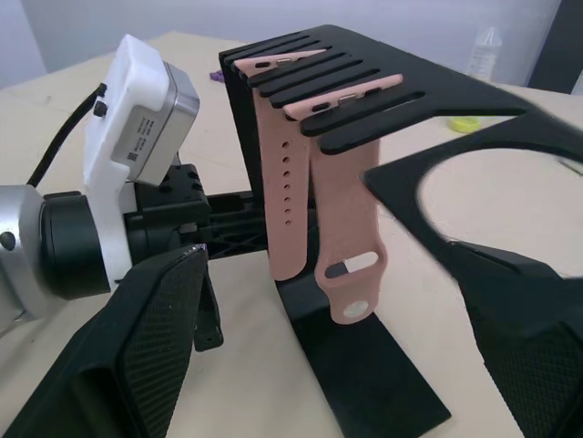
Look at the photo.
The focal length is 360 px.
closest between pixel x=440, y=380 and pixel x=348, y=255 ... pixel x=348, y=255
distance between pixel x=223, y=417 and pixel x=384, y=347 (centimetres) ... 10
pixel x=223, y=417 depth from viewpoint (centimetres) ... 20
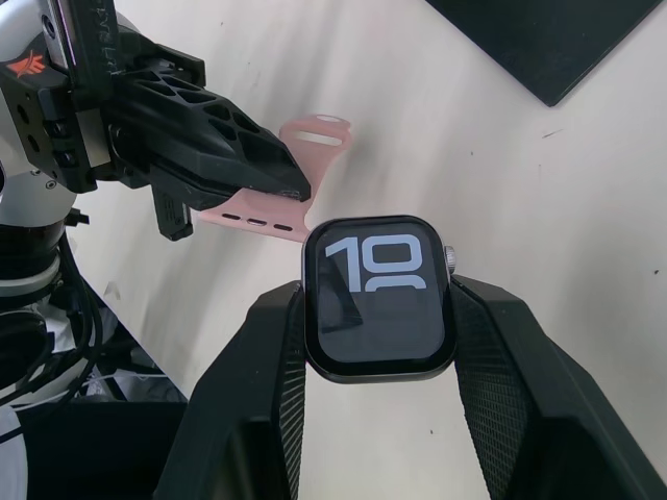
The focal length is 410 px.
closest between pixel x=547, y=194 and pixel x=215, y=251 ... pixel x=547, y=194
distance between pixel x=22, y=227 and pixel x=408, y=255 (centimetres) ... 25
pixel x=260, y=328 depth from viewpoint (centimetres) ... 8
